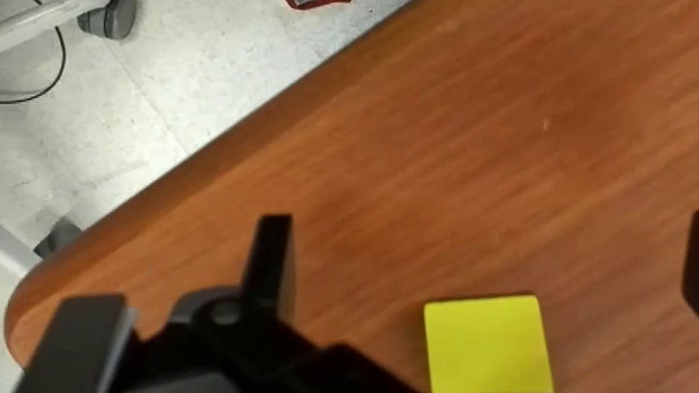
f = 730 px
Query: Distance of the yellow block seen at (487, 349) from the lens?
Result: The range from the camera to the yellow block seen at (487, 349) is 18.7 centimeters.
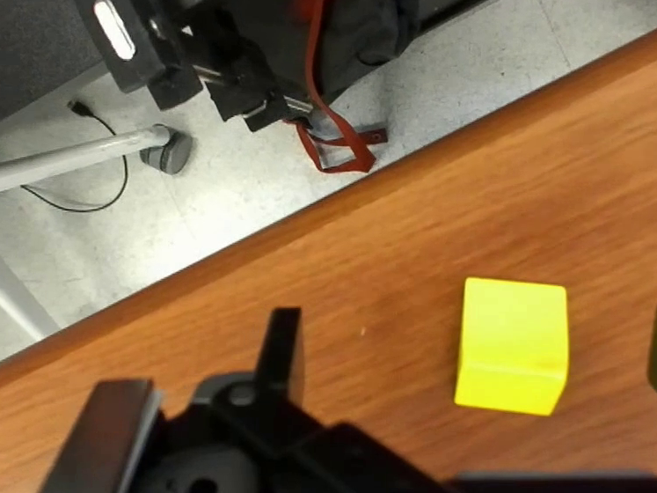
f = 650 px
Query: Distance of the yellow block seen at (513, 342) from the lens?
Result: The range from the camera to the yellow block seen at (513, 342) is 17.7 centimeters.
